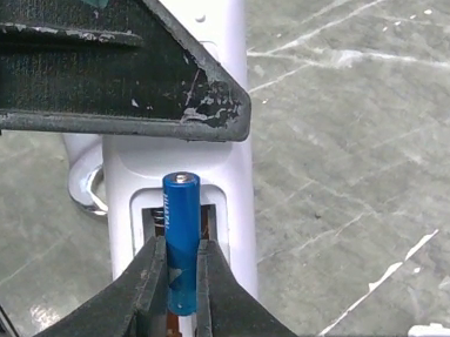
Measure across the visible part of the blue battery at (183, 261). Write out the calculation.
Physical size: about 3.7 cm
Edge pixels: (180, 173), (186, 315)
Size in the image = sqrt((186 - 180)^2 + (315 - 173)^2) = 142 px
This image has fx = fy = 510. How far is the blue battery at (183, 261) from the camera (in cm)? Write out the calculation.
Distance = focal length * physical size / size in the image = 510 * 3.7 / 142 = 13.3 cm
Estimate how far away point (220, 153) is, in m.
0.145
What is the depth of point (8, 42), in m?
0.128
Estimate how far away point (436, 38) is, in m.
0.316
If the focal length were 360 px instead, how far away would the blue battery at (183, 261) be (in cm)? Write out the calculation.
Distance = focal length * physical size / size in the image = 360 * 3.7 / 142 = 9.4 cm
